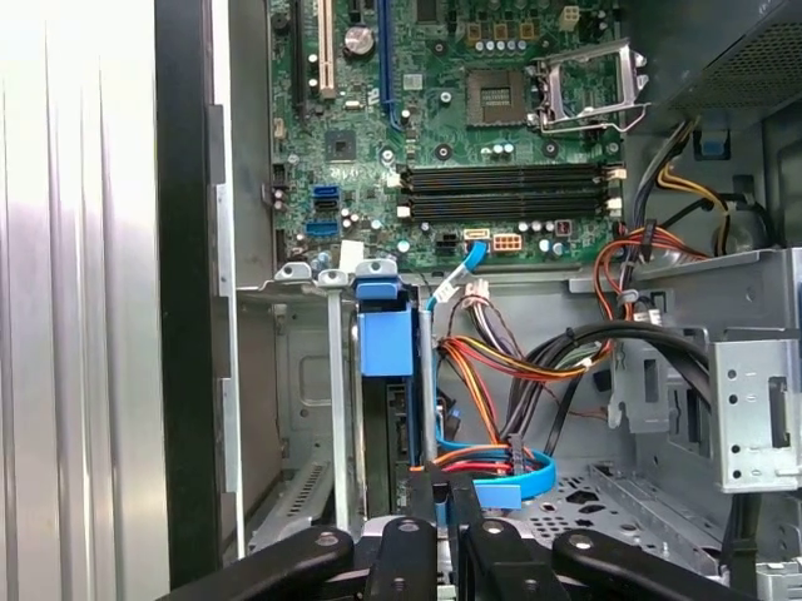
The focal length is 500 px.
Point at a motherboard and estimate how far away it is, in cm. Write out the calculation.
Location: (414, 153)
Edge pixels: (272, 135), (620, 135)
Span in pixels = 620 - 272 = 348 px
Physical span ~ 24.9 cm
Depth = focal length * physical span / span in pixels = 500 * 24.9 / 348 = 35.8 cm
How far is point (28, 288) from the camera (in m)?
0.372
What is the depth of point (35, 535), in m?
0.367
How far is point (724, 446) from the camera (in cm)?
20.2
